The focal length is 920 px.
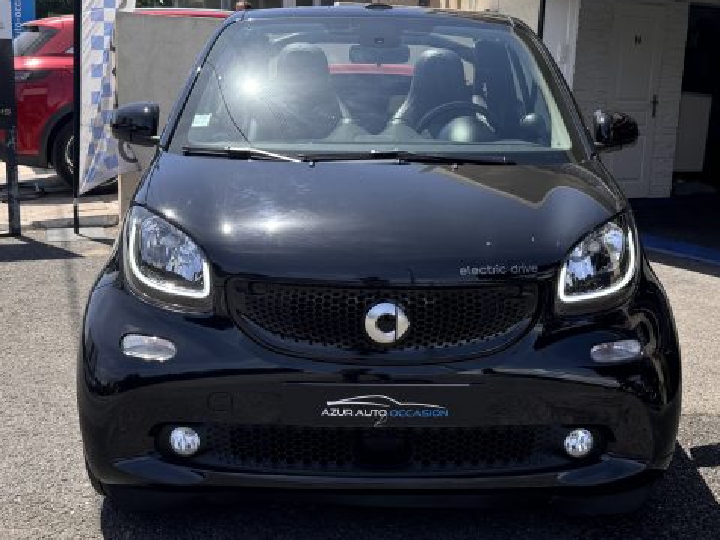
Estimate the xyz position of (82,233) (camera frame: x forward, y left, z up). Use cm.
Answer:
(789, 236, 31)

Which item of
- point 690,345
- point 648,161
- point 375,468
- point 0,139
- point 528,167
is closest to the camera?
point 375,468

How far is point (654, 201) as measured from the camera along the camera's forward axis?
34.6ft

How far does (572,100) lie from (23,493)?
8.38 ft

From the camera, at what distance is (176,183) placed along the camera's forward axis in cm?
298

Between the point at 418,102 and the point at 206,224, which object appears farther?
the point at 418,102

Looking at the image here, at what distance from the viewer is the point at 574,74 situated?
932cm

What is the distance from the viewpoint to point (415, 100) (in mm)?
3659

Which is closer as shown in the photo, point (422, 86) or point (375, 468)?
point (375, 468)

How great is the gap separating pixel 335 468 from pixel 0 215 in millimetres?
6854

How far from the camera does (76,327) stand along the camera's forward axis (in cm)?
528

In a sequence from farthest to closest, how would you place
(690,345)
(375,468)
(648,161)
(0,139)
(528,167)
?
1. (648,161)
2. (0,139)
3. (690,345)
4. (528,167)
5. (375,468)

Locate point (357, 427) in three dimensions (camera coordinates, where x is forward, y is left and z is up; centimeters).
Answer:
(253, 1, -43)

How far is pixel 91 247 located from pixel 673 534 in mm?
5532

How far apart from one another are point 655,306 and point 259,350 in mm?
1209

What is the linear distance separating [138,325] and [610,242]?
143 centimetres

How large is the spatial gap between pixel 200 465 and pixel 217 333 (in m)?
0.38

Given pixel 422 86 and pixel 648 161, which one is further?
pixel 648 161

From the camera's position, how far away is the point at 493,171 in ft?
10.2

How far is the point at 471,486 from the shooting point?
257cm

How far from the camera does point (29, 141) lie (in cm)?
942

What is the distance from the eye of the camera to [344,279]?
8.36 ft

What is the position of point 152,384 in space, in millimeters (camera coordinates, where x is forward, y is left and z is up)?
(2555, 570, -315)
